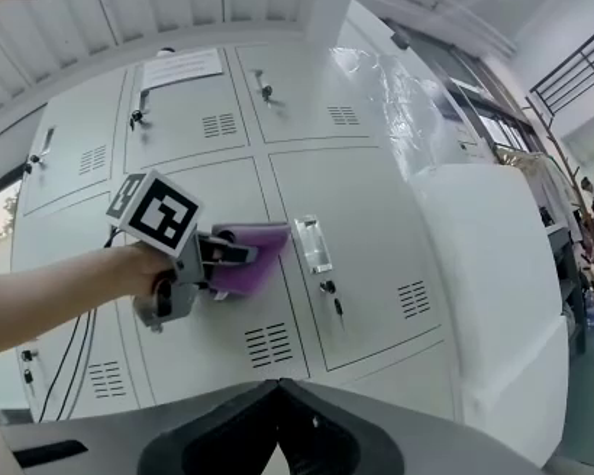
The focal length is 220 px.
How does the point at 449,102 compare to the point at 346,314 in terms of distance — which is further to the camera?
the point at 449,102

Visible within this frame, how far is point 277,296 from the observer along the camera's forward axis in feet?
1.125

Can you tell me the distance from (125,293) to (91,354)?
0.214 metres

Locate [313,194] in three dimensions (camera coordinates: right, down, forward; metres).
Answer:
(0.032, -0.081, 0.419)

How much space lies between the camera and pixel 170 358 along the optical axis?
27.5 cm

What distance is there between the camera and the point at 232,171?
15.85 inches

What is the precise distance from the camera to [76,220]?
12.16 inches

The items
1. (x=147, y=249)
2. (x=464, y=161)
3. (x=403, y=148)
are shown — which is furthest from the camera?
(x=464, y=161)

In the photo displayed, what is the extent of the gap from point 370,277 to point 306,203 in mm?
178

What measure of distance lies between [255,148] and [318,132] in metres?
0.146

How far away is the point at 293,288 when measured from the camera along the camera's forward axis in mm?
352

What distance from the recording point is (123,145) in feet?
1.246

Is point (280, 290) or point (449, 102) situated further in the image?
point (449, 102)

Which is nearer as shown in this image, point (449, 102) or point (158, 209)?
point (158, 209)

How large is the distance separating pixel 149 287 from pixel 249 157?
31.0cm

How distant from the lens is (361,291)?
14.71 inches

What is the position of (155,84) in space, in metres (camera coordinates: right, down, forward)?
(-0.343, -0.406, 0.448)

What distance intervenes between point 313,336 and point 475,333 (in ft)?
1.249

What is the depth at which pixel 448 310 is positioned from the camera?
1.307 ft

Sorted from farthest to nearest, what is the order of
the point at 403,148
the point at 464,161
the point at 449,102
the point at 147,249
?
the point at 449,102 → the point at 464,161 → the point at 403,148 → the point at 147,249

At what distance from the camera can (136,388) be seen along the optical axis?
244 millimetres

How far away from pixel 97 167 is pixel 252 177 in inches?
13.25

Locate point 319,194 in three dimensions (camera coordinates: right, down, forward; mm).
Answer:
(43, -82, 421)
